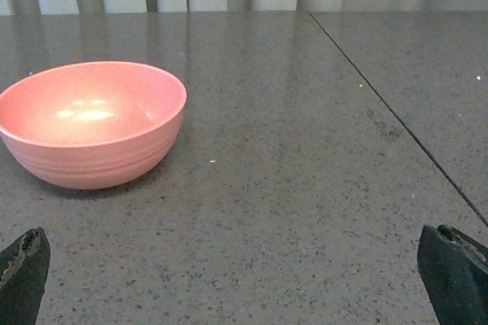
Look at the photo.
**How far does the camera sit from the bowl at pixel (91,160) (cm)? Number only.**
27.7

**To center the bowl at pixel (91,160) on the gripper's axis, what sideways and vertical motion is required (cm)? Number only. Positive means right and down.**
[-6.4, 8.2]

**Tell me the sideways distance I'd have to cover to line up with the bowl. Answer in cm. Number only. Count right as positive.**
-6.4

